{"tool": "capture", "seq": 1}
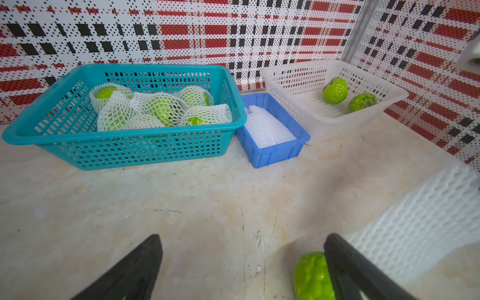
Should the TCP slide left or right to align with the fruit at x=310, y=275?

I'd say right.

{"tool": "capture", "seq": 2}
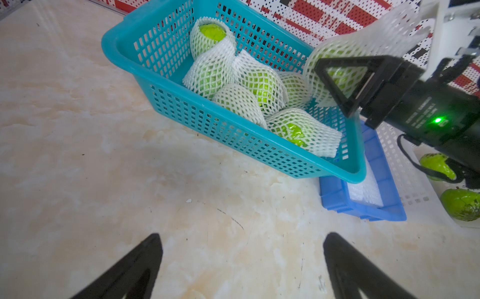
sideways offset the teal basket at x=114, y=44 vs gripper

I'd say 13.1 centimetres left.

